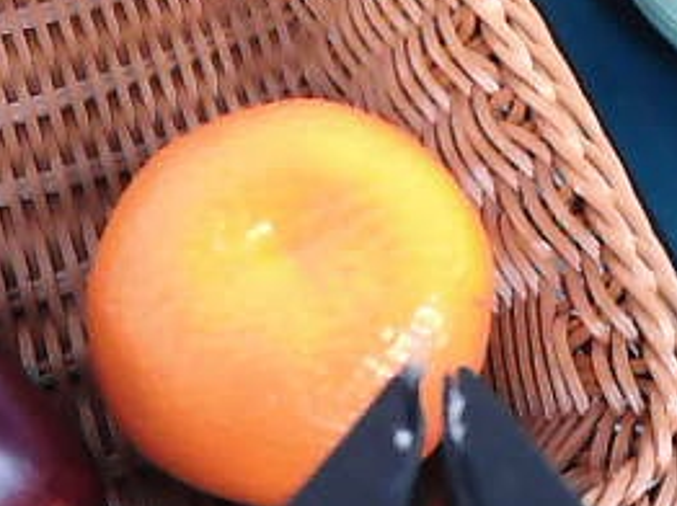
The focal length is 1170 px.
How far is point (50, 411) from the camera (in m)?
0.202
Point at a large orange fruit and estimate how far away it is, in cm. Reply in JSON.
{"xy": [293, 254], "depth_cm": 20.6}
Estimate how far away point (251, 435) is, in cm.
20.1
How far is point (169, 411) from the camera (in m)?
0.204
